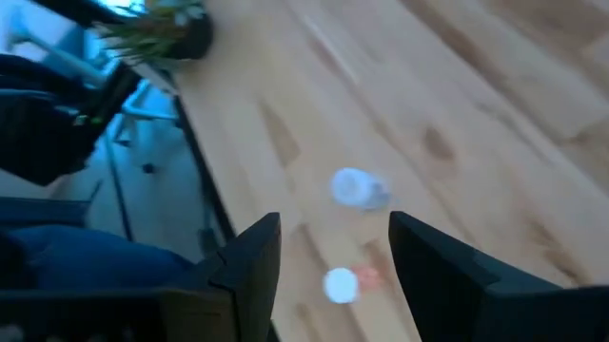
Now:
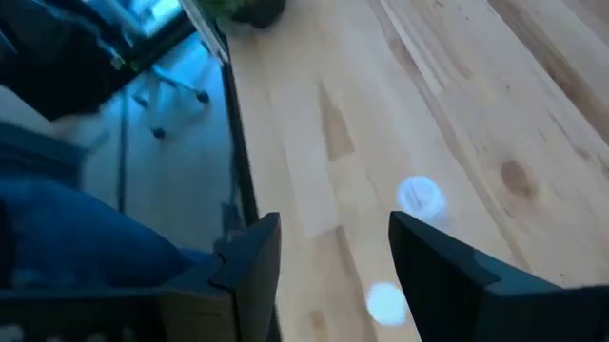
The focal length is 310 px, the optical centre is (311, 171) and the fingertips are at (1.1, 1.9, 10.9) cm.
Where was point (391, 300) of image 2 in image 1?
[345, 282]
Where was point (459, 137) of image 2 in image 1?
[383, 119]
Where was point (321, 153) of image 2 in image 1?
[274, 163]
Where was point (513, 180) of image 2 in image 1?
[434, 147]
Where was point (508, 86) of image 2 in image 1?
[414, 62]
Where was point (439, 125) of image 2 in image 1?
[365, 112]
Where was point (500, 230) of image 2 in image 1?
[436, 198]
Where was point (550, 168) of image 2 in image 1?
[461, 129]
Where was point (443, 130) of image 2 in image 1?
[370, 116]
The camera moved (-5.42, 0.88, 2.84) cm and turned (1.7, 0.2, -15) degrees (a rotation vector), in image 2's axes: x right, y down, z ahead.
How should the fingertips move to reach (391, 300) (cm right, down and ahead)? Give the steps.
In image 1: (345, 282)
Lens distortion: small
Without the rotation = (345, 282) rotated by (-1.7, -0.2, 15) degrees = (313, 297)
Shift in x = 313 - 391 = -78 px
Pixels from centre = 313 - 311 = 2 px
Depth = (focal length * move right - pixels from centre * move ahead) / shift = (310 * (-5.42) - 2 * 2.84) / (-78) = (-1680.2 - 5.68) / (-78) = -1685.88 / (-78) = 21.6 cm
Right of the camera = (x - centre x) * depth / focal length = (391 - 311) * 21.6 / 310 = 5.6 cm
Down from the camera = (y - centre y) * depth / focal length = (300 - 171) * 21.6 / 310 = 9.0 cm
Offset = (right, down, depth) - fingertips = (5.6, 9.0, 21.6) - (1.1, 1.9, 10.9) = (4.5, 7.1, 10.7) cm
Between the fingers? no
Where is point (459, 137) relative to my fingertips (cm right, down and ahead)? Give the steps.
In image 1: (383, 119)
Lens distortion: small
Without the rotation = (383, 119) rotated by (-1.7, -0.2, 15) degrees = (391, 148)
Shift in x = 391 - 459 = -68 px
Pixels from centre = 391 - 311 = 80 px
Depth = (focal length * move right - pixels from centre * move ahead) / shift = (310 * (-5.42) - 80 * 2.84) / (-68) = (-1680.2 - 227.2) / (-68) = -1907.4 / (-68) = 28.1 cm
Right of the camera = (x - centre x) * depth / focal length = (459 - 311) * 28.1 / 310 = 13.4 cm
Down from the camera = (y - centre y) * depth / focal length = (137 - 171) * 28.1 / 310 = -3.1 cm
Offset = (right, down, depth) - fingertips = (13.4, -3.1, 28.1) - (1.1, 1.9, 10.9) = (12.3, -5.0, 17.2) cm
Between the fingers? no
